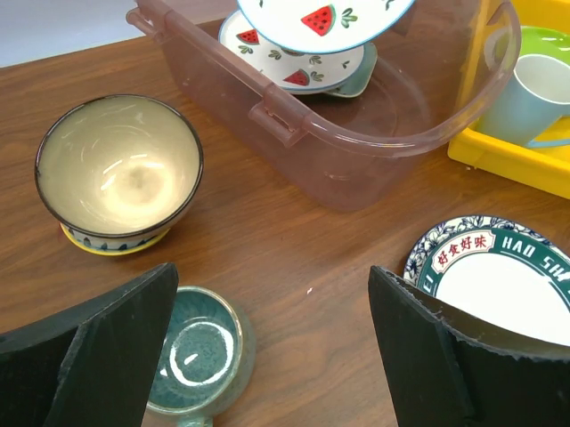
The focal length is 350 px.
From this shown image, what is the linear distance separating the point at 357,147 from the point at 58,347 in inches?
9.22

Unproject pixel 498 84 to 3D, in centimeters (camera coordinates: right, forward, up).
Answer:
(18.6, 30.8, 11.8)

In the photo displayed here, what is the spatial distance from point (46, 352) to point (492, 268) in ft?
1.375

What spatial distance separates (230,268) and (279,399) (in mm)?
139

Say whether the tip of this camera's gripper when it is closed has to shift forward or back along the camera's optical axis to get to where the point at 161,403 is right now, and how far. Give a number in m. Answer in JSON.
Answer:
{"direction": "forward", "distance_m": 0.099}

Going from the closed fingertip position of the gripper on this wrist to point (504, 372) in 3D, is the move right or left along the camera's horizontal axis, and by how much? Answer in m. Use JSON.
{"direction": "right", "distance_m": 0.044}

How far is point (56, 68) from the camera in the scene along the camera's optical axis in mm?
500

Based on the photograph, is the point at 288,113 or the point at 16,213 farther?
the point at 16,213

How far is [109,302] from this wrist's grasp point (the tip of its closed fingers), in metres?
0.067

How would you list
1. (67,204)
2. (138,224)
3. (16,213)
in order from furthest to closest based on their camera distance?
1. (16,213)
2. (138,224)
3. (67,204)

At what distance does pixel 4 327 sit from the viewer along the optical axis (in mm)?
335

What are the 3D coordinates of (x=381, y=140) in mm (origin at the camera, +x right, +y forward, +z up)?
(70, 267, 59)

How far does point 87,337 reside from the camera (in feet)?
0.267

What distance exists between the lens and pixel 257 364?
0.335 meters

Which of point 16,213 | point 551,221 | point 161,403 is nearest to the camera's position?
point 161,403

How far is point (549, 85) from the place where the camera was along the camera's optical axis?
412 mm

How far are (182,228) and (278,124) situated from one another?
7.08 inches

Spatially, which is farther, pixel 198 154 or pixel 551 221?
pixel 551 221

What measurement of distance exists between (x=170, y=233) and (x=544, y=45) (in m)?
0.616

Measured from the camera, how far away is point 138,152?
0.331 metres

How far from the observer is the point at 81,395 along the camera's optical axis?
80 mm

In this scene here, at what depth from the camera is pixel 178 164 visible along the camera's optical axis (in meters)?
0.324

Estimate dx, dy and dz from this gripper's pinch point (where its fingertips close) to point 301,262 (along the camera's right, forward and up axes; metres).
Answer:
(0.020, 0.237, -0.027)

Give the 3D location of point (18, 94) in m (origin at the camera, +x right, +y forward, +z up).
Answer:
(-0.375, 0.472, 0.168)

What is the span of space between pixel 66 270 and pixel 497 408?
16.15 inches

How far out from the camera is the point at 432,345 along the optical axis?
85 millimetres

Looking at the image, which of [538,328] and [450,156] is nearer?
[538,328]
